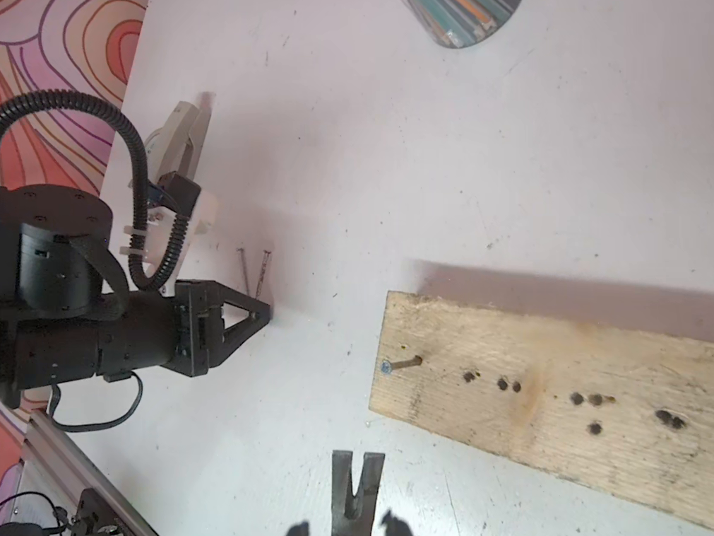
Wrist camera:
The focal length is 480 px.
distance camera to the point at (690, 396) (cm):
22.6
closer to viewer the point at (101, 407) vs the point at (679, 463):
point at (679, 463)
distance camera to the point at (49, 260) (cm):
27.6
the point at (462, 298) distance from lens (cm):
34.2
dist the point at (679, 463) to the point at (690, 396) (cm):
3.0
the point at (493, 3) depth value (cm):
34.3
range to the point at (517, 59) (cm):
35.0
